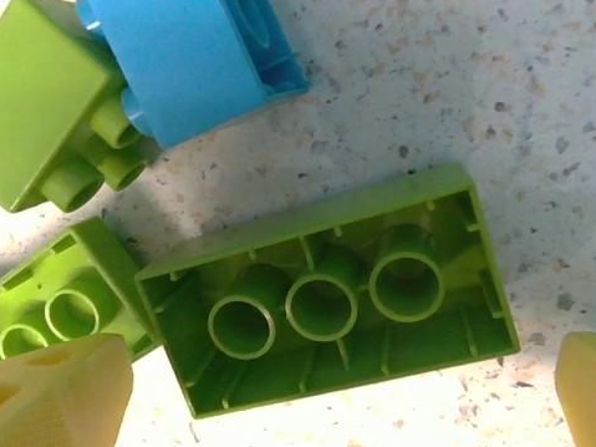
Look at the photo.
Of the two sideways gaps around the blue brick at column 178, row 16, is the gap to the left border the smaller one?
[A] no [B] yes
[B] yes
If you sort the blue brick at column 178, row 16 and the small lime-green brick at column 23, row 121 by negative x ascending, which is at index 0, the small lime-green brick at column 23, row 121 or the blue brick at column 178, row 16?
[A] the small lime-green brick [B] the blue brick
[B] the blue brick
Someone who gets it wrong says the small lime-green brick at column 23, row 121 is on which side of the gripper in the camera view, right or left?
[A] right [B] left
[A] right
